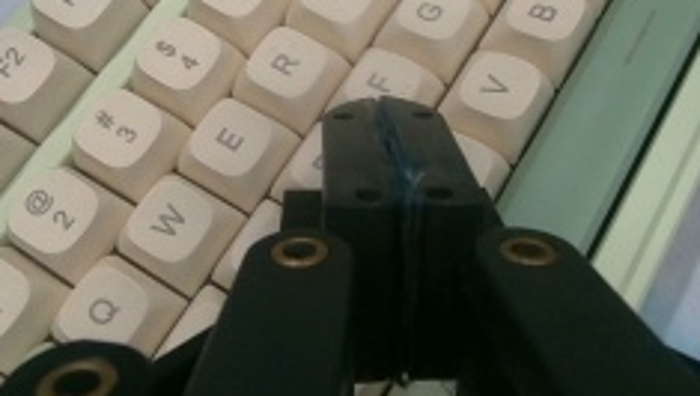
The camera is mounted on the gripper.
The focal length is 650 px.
> Checking: how far is the keyboard @ x=159, y=64 from my camera right now, in centimetres? Answer in a sentence.
Seen from the camera, the keyboard @ x=159, y=64 lies at a depth of 12.4 centimeters.
> What distance separates point x=269, y=123 from the camera, in centimetres? Answer in a sentence.
The range from the camera to point x=269, y=123 is 12.1 centimeters.
> Camera distance of point x=239, y=326, in centimetres? Answer in a sentence.
The image puts point x=239, y=326 at a depth of 6.5 centimeters.
